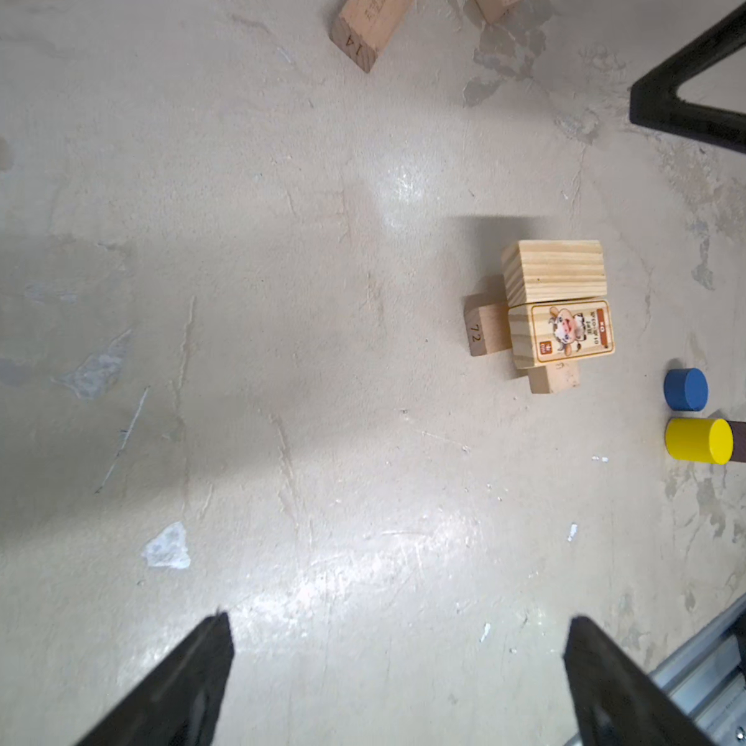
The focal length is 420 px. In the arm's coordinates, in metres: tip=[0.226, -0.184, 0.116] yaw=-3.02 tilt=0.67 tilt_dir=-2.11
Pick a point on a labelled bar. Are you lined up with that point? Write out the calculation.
Labelled bar: pixel (561, 334)
Spot straight below the gripper: (291, 490)
Error right in the image ≈ 0.126 m
Error up in the image ≈ 0.069 m
Image right, in the arm's axes = (cos(yaw), sin(yaw)) = (cos(-3.02), sin(-3.02)) = (-0.993, -0.121)
Image up, in the arm's axes = (-sin(yaw), cos(yaw)) = (0.121, -0.993)
Move = error right · image right + error up · image up = 0.126 · (-0.993, -0.121) + 0.069 · (0.121, -0.993) = (-0.117, -0.084) m
Goal = tip + move = (0.226, -0.184) + (-0.117, -0.084) = (0.109, -0.268) m
Length of the move = √((-0.117)² + (-0.084)²) = 0.144 m
Lined up (within 0.02 m)? 0.144 ≥ 0.02, so no
